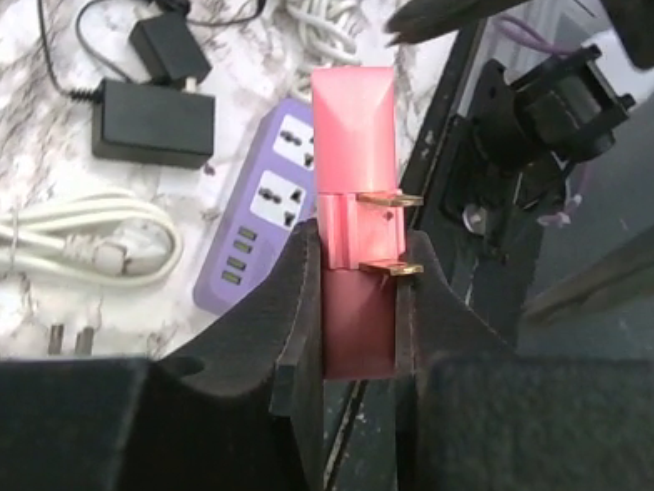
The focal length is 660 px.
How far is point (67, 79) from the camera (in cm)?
42.6
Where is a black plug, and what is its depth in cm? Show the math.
Location: (166, 44)
Endpoints: (151, 18), (186, 83)
Size in pixels = √((186 − 151)² + (83 − 18)²) = 74 px
Physical size ≈ 5.1 cm
Depth = focal length × physical size / size in pixels = 660 × 5.1 / 74 = 45.5 cm
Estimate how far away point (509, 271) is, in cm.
58.4
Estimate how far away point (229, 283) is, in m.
0.41
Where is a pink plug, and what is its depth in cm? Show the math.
Location: (362, 202)
Endpoints: (362, 68), (375, 376)
Size in pixels = √((375 − 362)² + (376 − 68)²) = 308 px
Physical size ≈ 5.8 cm
Depth = focal length × physical size / size in pixels = 660 × 5.8 / 308 = 12.4 cm
